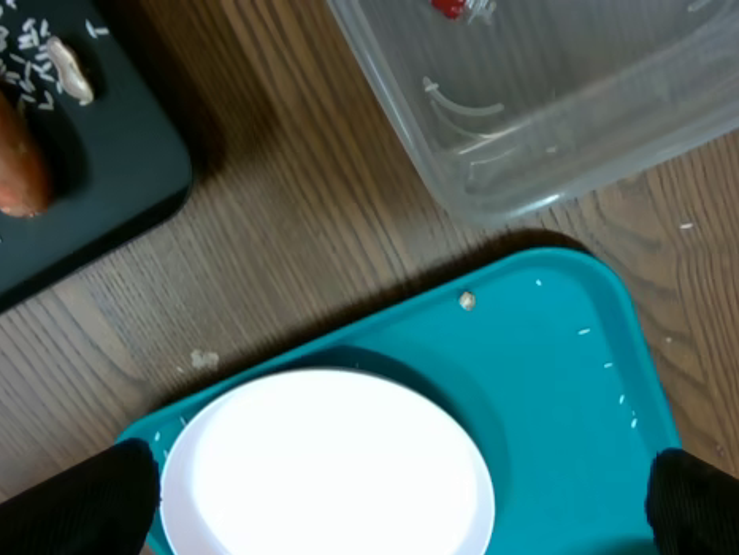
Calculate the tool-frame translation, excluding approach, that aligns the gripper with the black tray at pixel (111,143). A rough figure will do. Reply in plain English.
To line the gripper up with the black tray, it should move 5 inches to the left and 1 inch up.
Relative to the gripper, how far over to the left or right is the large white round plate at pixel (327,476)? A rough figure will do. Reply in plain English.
In the left-right direction, the large white round plate at pixel (327,476) is displaced from the claw by 2 inches to the left.
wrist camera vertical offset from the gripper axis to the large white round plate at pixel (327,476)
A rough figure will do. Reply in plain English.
The tool-frame vertical offset from the gripper line to the large white round plate at pixel (327,476) comes out to 6 inches down.
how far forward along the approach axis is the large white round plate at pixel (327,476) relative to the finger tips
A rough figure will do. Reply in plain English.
The large white round plate at pixel (327,476) lies ahead of the gripper tips, along the gripper axis, by 6 inches.
